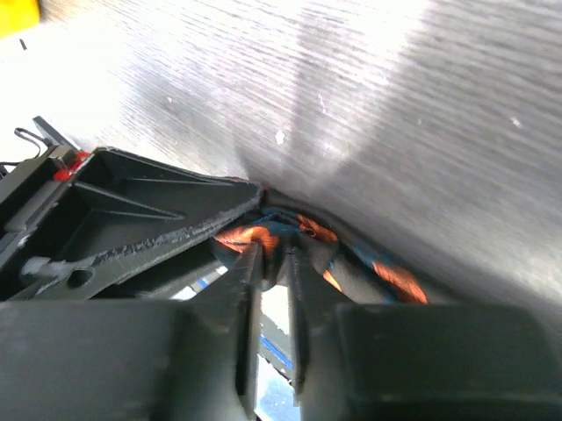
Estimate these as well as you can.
> Estimate depth: the spot at pixel <118, 137>. (Unit: mm) No need to be exact.
~279 mm
> Estimate depth: the spot at pixel <477, 66>. (Unit: mm) No need to be exact.
~76 mm
> Estimate depth: the spot at pixel <476, 82>. (Unit: mm) No need to be exact.
~78 mm
